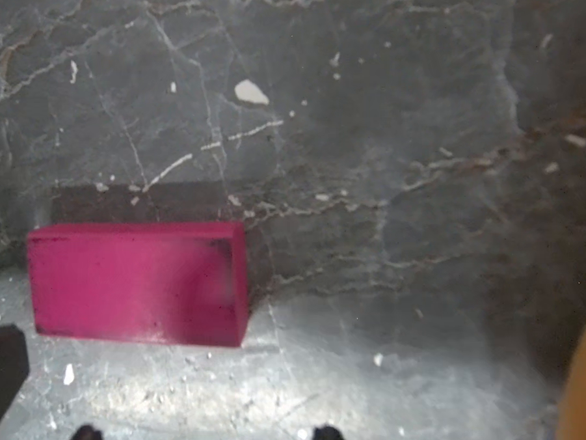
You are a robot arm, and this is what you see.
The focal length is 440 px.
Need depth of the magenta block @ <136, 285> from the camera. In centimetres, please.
11 centimetres.
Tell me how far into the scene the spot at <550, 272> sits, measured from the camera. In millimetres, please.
119 millimetres.
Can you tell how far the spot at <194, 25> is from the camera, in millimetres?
112 millimetres.
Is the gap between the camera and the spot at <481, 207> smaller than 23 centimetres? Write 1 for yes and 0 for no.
1
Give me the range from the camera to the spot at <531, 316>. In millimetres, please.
121 millimetres.
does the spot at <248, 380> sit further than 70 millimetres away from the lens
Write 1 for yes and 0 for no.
1
